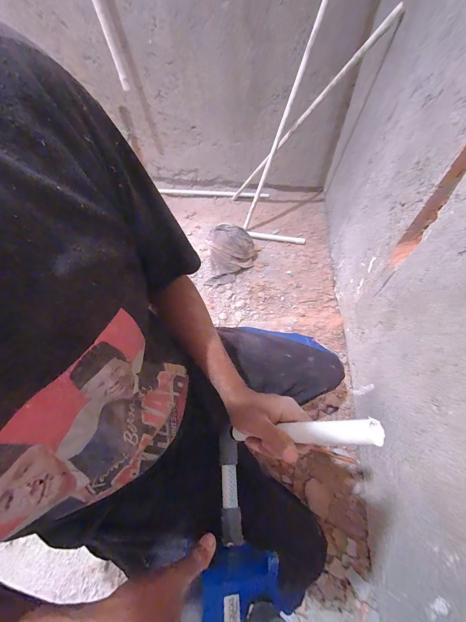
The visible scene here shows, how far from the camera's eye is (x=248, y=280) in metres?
1.024

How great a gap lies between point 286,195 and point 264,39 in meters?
0.576

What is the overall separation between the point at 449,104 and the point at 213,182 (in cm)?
105.2

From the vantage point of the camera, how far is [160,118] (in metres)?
1.066

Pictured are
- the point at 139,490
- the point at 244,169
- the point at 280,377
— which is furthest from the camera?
the point at 244,169

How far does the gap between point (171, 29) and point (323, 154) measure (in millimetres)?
726

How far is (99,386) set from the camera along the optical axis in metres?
0.223

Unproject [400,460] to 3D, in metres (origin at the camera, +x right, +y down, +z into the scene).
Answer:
(0.309, 0.274, 0.454)

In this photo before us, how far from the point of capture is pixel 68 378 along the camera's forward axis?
193 millimetres

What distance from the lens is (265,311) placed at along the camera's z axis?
3.079 feet

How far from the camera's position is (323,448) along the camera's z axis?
65.0 centimetres

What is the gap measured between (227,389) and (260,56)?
1.214m

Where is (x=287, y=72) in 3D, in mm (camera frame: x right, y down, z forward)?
(209, -916, 948)

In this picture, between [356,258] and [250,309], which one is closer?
[356,258]

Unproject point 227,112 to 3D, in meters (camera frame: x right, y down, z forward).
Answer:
(-0.022, -0.857, 1.063)

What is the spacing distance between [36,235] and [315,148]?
1.282 m

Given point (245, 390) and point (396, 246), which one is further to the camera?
point (396, 246)

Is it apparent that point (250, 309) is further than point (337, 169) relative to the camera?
No

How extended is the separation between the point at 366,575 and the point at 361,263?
0.725m

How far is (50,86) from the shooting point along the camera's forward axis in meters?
0.164

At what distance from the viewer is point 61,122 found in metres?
0.172

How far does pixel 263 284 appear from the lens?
100.2 cm

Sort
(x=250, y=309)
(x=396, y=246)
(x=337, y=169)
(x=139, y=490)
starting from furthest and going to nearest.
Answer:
(x=337, y=169) → (x=250, y=309) → (x=396, y=246) → (x=139, y=490)
